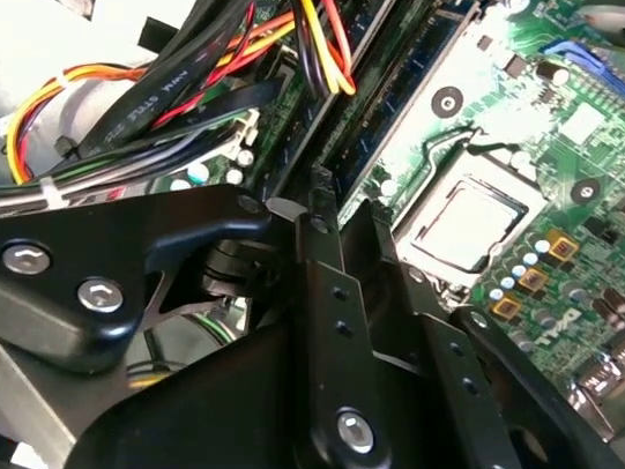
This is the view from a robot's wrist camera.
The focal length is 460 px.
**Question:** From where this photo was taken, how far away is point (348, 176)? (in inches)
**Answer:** 6.6 in.

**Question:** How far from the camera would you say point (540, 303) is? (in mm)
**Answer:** 221 mm.

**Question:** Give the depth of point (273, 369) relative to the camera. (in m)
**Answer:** 0.076 m.

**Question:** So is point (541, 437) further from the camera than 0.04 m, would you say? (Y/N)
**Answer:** Y.

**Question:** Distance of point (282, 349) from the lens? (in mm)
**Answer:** 81 mm.

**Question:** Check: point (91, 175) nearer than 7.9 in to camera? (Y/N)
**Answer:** Y.

